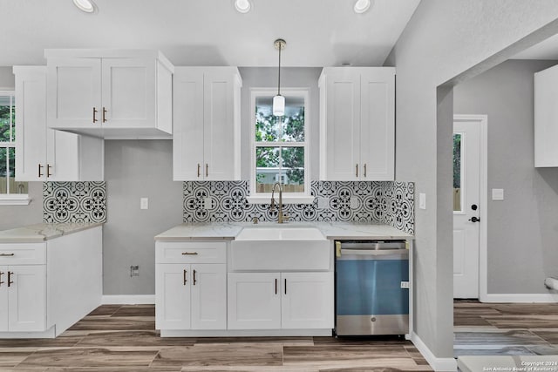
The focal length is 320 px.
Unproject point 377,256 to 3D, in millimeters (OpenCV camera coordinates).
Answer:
(818, 584, 2637)

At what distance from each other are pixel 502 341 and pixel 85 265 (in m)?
3.83

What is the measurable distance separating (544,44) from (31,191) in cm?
537

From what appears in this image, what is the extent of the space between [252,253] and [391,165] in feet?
5.05

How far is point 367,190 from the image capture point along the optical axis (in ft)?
11.2

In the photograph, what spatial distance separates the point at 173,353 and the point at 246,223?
4.41ft

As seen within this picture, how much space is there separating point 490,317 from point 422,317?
3.76 feet

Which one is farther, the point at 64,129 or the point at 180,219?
the point at 180,219

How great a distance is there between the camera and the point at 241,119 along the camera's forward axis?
3420 mm

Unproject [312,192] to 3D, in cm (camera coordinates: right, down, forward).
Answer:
(36, 7, 341)

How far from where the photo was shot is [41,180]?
3000 mm

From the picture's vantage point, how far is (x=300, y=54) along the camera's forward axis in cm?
317

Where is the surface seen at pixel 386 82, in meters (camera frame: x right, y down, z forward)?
(1.02, -0.98, 3.01)

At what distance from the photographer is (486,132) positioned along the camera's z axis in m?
3.46

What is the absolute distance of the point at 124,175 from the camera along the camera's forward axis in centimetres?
340

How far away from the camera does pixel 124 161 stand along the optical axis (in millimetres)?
3396

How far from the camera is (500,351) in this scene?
8.13 ft

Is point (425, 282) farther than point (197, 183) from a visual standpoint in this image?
No

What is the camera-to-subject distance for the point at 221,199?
339cm

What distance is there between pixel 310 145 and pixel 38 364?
9.67 feet

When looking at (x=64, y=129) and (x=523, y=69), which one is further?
(x=523, y=69)
